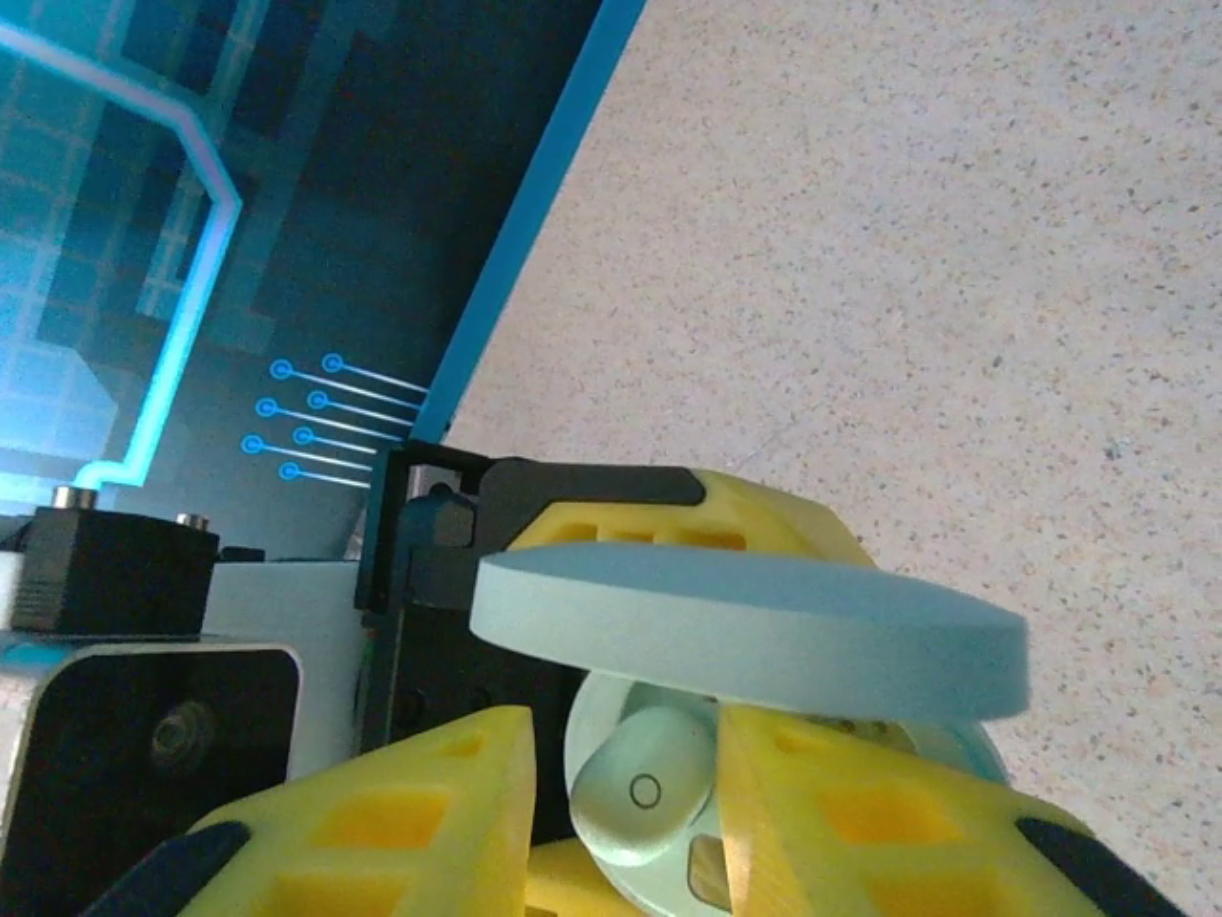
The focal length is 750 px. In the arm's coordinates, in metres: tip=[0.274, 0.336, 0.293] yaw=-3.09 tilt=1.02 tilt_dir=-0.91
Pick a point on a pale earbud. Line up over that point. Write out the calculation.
Pale earbud: pixel (642, 788)
Spot straight below the gripper: (669, 741)
Offset right in the picture ≈ -0.003 m
Offset up in the picture ≈ -0.006 m
Picture right, in the arm's axes = (cos(yaw), sin(yaw)) = (cos(-3.09), sin(-3.09)) = (-0.999, -0.052)
Picture up, in the arm's axes = (-sin(yaw), cos(yaw)) = (0.052, -0.999)
Move = offset right * picture right + offset up * picture up = -0.003 * (-0.999, -0.052) + (-0.006) * (0.052, -0.999) = (0.003, 0.006) m
Target = tip + move = (0.274, 0.336) + (0.003, 0.006) = (0.277, 0.342) m
Distance to move = sqrt(0.003^2 + 0.006^2) = 0.007 m
Already lined up (within 0.02 m)? 0.007 < 0.02, so yes
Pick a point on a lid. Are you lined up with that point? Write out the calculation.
Lid: pixel (795, 635)
Spot straight below the gripper: (669, 741)
Offset right in the picture ≈ 0.031 m
Offset up in the picture ≈ 0.010 m
Picture right, in the arm's axes = (cos(yaw), sin(yaw)) = (cos(-3.09), sin(-3.09)) = (-0.999, -0.052)
Picture up, in the arm's axes = (-sin(yaw), cos(yaw)) = (0.052, -0.999)
Move = offset right * picture right + offset up * picture up = 0.031 * (-0.999, -0.052) + 0.010 * (0.052, -0.999) = (-0.030, -0.012) m
Target = tip + move = (0.274, 0.336) + (-0.030, -0.012) = (0.244, 0.324) m
Distance to move = sqrt((-0.030)^2 + (-0.012)^2) = 0.032 m
Lined up (within 0.02 m)? 0.032 >= 0.02, so no
